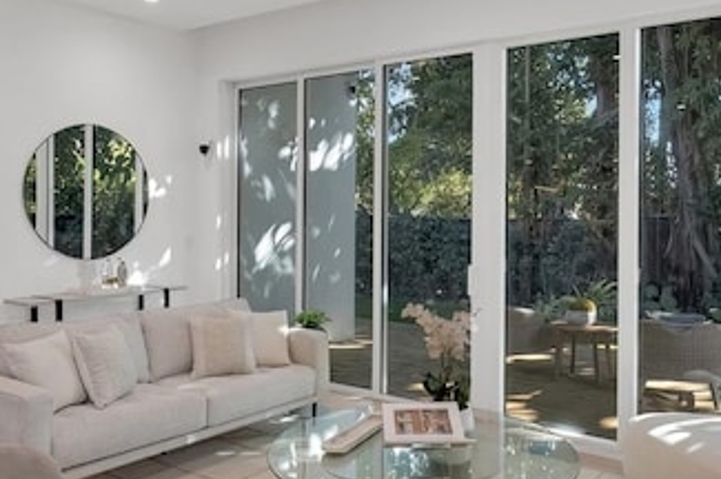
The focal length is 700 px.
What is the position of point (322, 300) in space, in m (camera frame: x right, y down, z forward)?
(-0.31, 0.50, 5.74)

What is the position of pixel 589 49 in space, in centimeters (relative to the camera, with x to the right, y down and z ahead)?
(141, -117, 428)

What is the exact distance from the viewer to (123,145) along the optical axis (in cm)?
569

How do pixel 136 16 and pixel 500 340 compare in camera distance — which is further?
pixel 136 16

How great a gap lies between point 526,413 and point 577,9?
2.57 m

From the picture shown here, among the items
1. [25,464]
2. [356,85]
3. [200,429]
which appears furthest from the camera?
[356,85]

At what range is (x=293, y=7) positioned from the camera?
18.3 ft

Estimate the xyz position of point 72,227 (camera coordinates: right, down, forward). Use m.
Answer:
(-2.18, -0.09, 5.35)

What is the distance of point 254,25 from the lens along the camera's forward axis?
5.88m

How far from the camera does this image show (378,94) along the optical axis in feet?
17.1

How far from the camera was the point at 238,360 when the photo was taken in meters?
4.26

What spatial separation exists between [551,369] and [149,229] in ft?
11.2

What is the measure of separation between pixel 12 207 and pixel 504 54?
141 inches

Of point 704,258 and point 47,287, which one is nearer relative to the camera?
point 704,258

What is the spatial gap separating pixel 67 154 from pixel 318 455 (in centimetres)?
346

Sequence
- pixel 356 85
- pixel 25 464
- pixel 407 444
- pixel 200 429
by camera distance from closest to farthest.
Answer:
pixel 25 464 → pixel 407 444 → pixel 200 429 → pixel 356 85

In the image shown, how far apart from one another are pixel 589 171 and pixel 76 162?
3.73 m

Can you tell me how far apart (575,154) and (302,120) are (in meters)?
2.36

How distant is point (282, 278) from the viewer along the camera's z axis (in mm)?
5952

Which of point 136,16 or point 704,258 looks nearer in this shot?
point 704,258

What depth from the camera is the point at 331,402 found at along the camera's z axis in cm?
516

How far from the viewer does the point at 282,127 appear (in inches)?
235

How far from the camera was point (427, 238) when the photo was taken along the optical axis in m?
5.02
